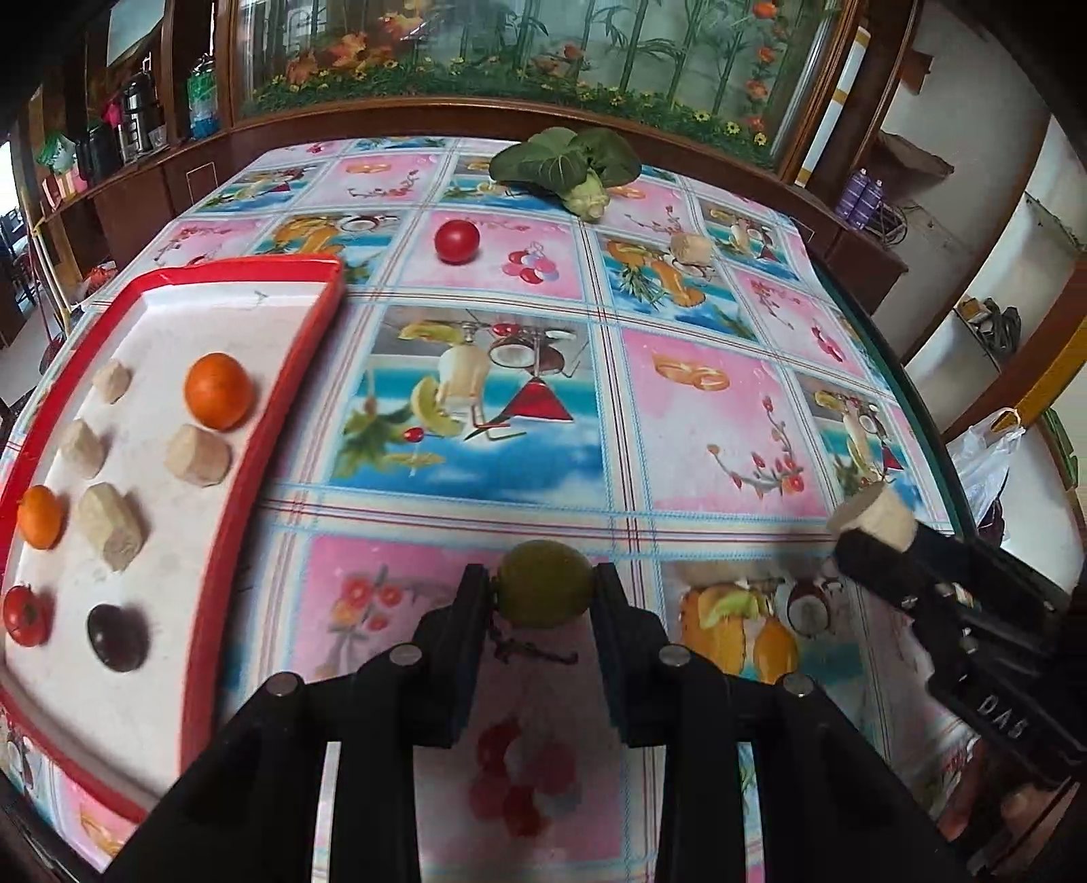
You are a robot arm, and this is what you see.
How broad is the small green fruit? about 2.4 centimeters
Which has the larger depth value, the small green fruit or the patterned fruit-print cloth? the patterned fruit-print cloth
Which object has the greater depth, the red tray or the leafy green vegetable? the leafy green vegetable
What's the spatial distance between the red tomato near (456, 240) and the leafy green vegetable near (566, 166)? about 15.3 centimeters
